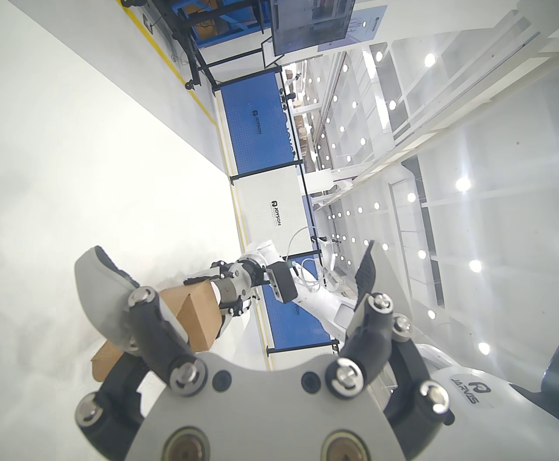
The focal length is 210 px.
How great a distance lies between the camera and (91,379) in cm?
19.0

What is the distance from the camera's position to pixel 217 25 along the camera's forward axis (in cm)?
228.7

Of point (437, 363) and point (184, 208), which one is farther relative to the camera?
point (437, 363)

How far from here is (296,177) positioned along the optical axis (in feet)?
10.048

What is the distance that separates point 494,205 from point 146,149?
16.217 ft

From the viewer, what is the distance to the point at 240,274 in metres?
0.401

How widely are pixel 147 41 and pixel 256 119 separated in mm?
1753

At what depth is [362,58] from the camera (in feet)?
14.293

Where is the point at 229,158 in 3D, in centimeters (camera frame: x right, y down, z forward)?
(-59.1, -118.0, 322.5)

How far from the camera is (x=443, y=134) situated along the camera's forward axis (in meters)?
3.733

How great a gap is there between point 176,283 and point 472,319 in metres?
5.930

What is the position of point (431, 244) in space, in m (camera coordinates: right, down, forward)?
(3.766, 0.225, 4.642)

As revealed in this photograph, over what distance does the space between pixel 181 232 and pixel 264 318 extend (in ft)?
10.395

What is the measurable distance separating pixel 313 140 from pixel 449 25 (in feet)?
13.922

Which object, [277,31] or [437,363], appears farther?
[277,31]

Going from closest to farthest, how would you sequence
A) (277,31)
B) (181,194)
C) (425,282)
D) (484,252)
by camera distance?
1. (181,194)
2. (277,31)
3. (484,252)
4. (425,282)

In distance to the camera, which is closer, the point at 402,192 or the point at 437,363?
the point at 437,363

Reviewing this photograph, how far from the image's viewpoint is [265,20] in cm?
215.5

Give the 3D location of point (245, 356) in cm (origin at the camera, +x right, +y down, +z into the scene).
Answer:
(-25.9, 144.1, 243.4)

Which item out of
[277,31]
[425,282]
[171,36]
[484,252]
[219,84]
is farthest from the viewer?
[425,282]

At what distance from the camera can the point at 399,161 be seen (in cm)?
486.5

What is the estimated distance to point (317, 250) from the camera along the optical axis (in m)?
3.156

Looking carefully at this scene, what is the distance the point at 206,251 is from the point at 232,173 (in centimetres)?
292.3
